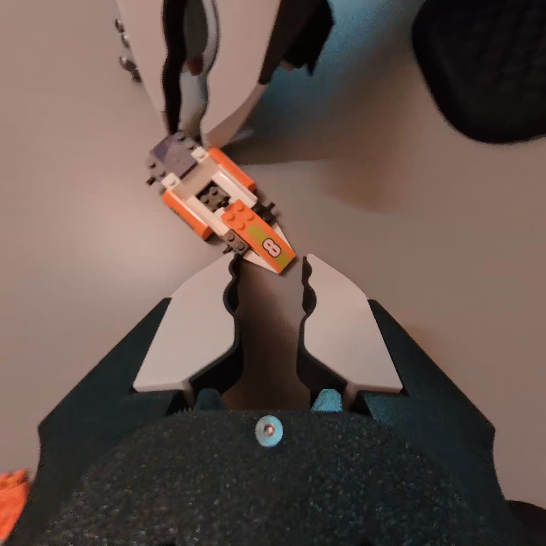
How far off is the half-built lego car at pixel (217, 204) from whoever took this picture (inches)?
5.5 in
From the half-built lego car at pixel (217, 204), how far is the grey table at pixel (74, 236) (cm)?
9.2 cm
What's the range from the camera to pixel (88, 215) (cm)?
14.5 cm
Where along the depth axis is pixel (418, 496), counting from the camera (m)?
0.041 m
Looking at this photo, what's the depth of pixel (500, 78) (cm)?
15.1 cm
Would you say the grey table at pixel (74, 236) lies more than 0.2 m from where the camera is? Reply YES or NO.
NO
